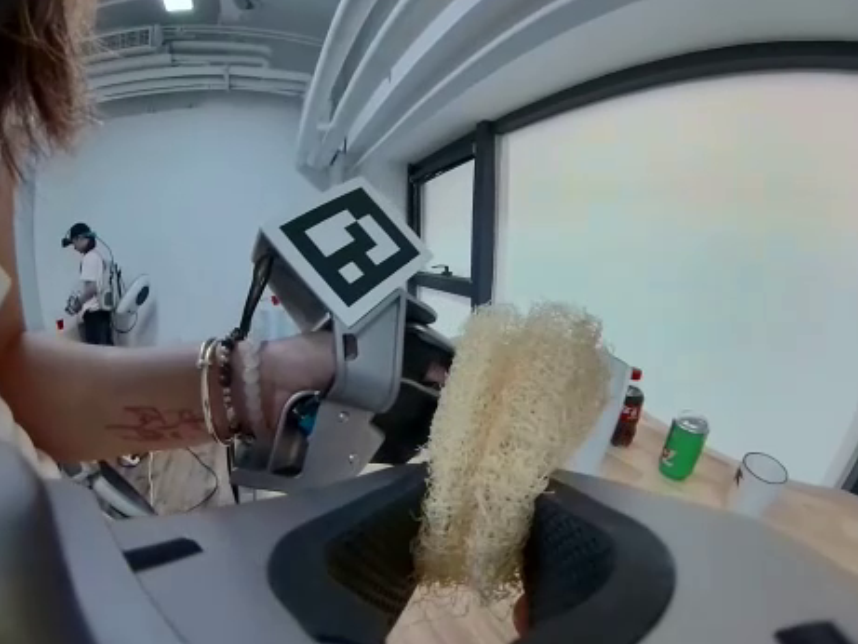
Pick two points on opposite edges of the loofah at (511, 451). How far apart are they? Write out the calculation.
Physical span ≈ 4.4 cm
Opposite edges: (432, 425), (557, 467)
Span in pixels = √((557 - 432)² + (467 - 425)²) = 132 px
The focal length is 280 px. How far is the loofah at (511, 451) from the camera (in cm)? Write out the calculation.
Distance from the camera = focal length × physical span / span in pixels = 280 × 4.4 / 132 = 9.3 cm
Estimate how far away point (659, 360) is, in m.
0.829
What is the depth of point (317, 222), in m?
0.120
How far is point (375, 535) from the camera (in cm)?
6.5
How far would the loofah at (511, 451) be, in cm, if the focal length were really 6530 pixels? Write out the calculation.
Distance from the camera = focal length × physical span / span in pixels = 6530 × 4.4 / 132 = 217.7 cm
